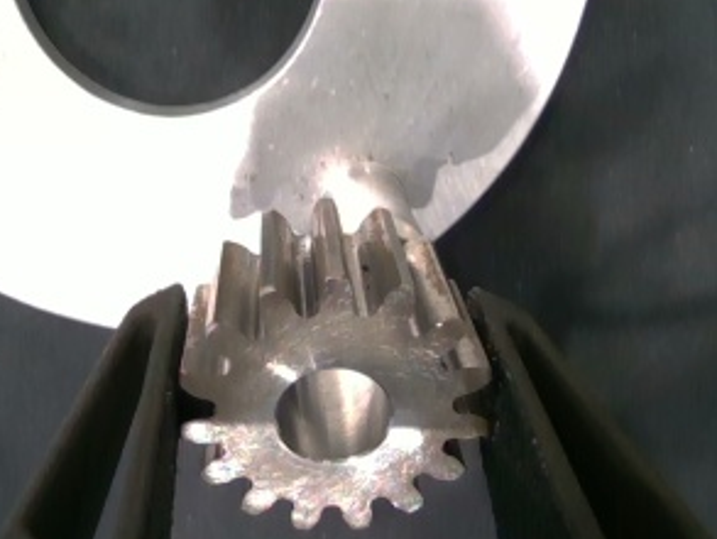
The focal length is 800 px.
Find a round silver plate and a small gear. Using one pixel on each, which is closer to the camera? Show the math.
Round silver plate: at (453, 47), depth ≈ 13.7 cm
Small gear: at (326, 390), depth ≈ 11.3 cm
Depths: 11.3 < 13.7
Closer to the camera: small gear
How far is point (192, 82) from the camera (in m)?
0.141
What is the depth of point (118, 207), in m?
0.149
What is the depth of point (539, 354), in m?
0.102
